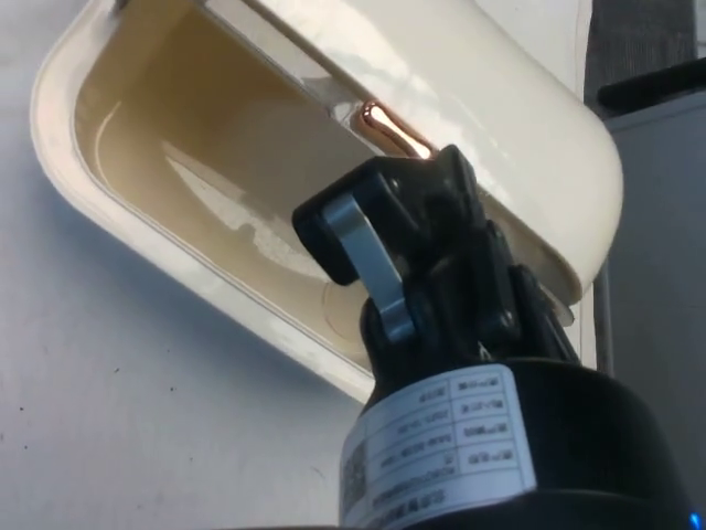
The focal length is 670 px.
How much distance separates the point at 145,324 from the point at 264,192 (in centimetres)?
14.3

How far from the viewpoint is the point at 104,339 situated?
0.528 m

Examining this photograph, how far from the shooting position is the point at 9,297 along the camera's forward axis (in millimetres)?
509

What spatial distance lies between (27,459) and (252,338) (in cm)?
19.1

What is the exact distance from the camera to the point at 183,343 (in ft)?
1.786

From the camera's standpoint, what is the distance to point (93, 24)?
393 mm

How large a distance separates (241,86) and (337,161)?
99mm

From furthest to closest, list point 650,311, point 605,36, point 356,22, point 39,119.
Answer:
point 605,36 > point 650,311 > point 39,119 > point 356,22

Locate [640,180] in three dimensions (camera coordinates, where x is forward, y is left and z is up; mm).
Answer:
(1365, -575, 194)

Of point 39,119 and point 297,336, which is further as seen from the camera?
point 297,336

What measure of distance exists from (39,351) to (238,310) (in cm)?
19.3

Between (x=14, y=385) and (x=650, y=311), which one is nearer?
(x=14, y=385)

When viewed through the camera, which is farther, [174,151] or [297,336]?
[174,151]

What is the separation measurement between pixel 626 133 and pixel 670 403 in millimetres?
556

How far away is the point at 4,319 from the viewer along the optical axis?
509mm

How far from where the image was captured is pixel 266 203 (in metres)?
0.560

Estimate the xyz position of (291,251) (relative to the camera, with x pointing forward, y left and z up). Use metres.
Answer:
(0.566, 0.054, 0.022)

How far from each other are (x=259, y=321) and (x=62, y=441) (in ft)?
0.696

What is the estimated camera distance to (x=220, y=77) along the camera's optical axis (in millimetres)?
544

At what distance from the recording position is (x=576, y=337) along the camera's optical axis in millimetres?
648

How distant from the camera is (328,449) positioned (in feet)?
1.905

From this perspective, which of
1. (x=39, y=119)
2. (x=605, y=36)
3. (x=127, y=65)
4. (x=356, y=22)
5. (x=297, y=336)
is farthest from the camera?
(x=605, y=36)

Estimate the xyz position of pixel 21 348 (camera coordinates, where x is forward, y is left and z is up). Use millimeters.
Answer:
(512, 252, -54)
